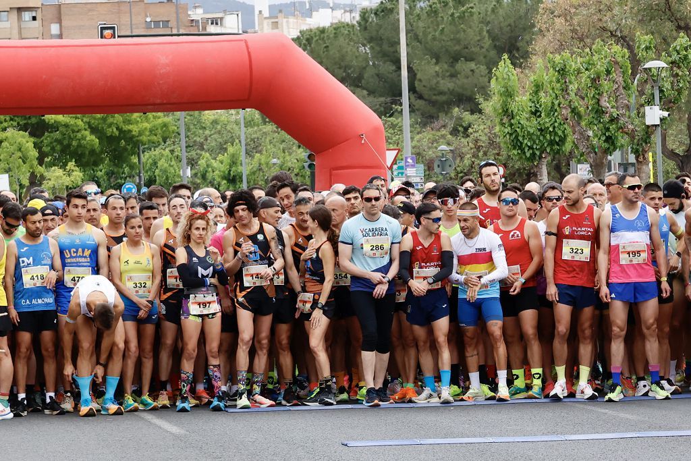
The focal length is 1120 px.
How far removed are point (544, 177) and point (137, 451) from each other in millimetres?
32251

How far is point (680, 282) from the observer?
1029 cm

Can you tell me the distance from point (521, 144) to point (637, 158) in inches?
166

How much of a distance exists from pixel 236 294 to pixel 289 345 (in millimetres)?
702

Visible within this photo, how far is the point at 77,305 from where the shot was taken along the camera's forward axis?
928 cm

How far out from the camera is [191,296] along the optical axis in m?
9.59

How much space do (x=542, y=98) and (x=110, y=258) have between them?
26.6m

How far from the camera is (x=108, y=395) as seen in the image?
31.4 ft

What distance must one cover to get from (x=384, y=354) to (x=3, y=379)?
10.7ft

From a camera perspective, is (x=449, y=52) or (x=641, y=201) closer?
(x=641, y=201)

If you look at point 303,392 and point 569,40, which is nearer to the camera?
point 303,392

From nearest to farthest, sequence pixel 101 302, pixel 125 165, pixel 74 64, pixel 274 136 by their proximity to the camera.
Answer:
pixel 101 302, pixel 74 64, pixel 125 165, pixel 274 136

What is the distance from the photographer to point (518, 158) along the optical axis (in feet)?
120

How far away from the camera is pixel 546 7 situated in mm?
41594

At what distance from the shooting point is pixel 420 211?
9.85m

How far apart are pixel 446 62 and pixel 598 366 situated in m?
44.7

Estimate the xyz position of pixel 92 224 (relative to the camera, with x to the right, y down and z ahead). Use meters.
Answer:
(-2.38, -0.06, 10.53)

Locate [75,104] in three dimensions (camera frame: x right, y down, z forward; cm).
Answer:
(-358, -167, 1478)

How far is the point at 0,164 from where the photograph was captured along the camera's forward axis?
135ft

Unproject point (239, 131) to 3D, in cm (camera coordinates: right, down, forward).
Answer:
(-653, -609, 6900)

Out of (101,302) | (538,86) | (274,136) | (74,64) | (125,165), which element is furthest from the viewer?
(274,136)

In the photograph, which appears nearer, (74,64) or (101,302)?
(101,302)

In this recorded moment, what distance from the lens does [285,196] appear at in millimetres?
11422
